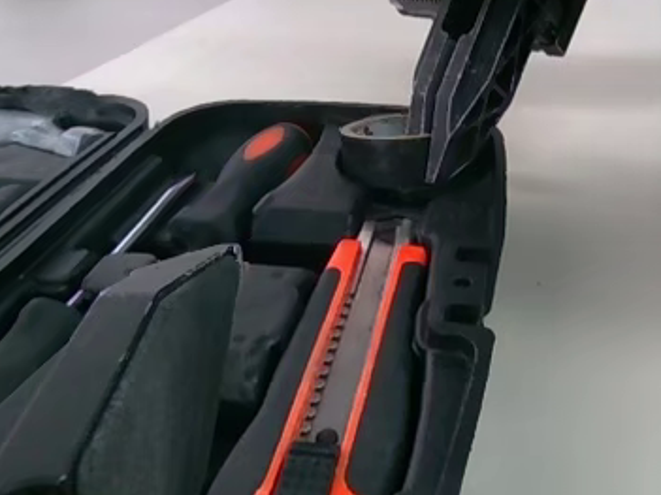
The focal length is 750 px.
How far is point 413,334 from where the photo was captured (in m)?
0.194

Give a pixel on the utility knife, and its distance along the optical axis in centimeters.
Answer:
(326, 418), 17.7 centimeters

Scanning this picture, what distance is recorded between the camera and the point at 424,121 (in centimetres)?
25.6

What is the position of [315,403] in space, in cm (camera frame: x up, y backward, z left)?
(-3.8, -18.2, 0.3)

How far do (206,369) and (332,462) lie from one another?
0.078 m

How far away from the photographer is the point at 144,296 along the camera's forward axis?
0.080 m

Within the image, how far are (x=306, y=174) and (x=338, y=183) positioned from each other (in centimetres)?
1.3

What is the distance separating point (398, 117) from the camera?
28.5 centimetres

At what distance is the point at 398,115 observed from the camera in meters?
0.287

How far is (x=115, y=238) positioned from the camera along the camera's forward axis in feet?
0.848

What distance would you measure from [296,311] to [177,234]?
0.055 m

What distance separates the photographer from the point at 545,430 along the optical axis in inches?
7.22

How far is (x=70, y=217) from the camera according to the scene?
0.252 m

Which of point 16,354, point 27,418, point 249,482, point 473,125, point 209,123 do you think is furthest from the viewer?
point 209,123

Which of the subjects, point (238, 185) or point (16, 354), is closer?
point (16, 354)

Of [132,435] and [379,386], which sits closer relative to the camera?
[132,435]

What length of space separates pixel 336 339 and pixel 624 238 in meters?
0.117

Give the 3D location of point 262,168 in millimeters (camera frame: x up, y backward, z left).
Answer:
(29, -273, 24)
